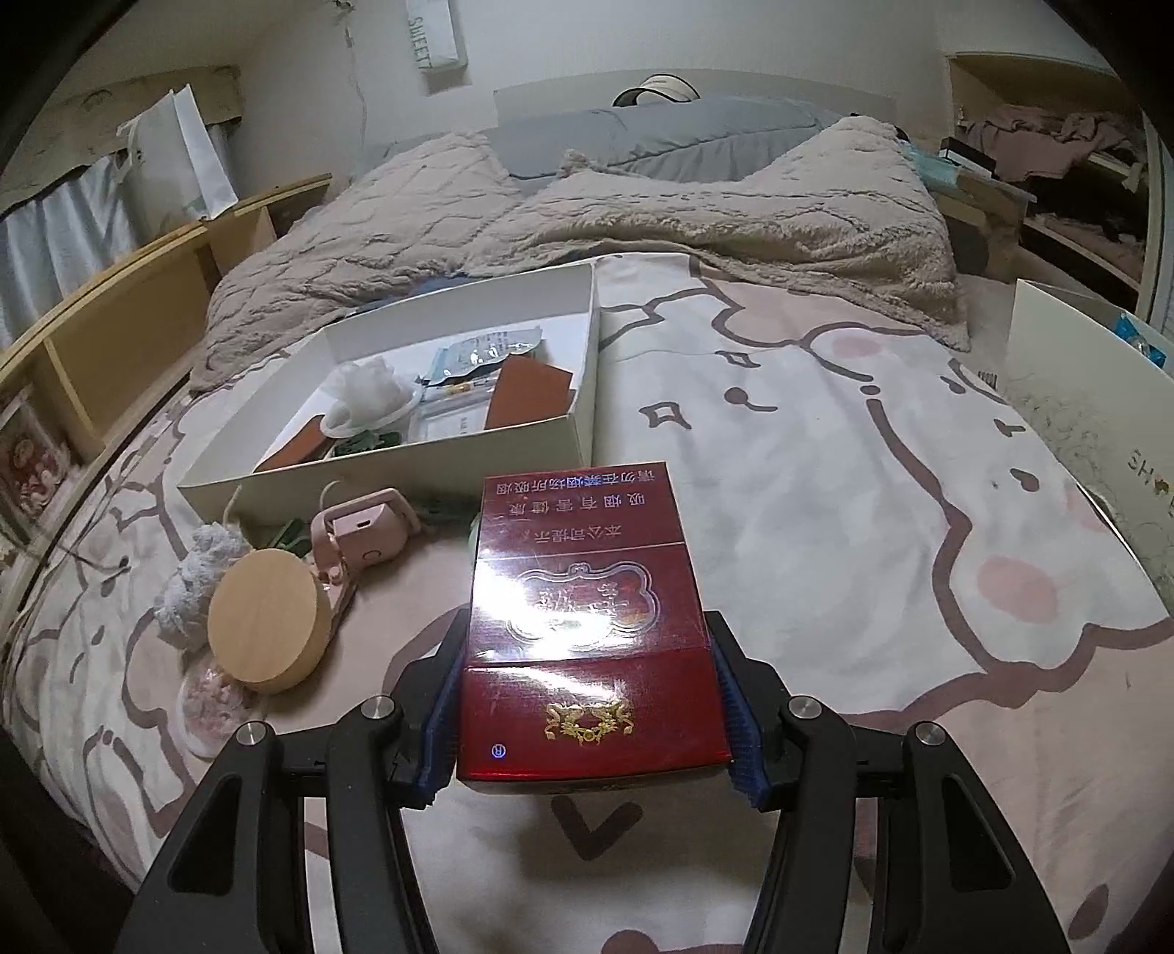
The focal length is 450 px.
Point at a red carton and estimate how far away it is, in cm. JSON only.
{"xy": [588, 664], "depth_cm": 9.4}
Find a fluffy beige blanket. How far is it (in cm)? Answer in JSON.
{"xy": [841, 216], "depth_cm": 34.9}
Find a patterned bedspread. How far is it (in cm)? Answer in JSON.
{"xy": [882, 531], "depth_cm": 17.8}
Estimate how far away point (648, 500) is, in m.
0.128
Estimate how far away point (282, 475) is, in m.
0.214
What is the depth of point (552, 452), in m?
0.206
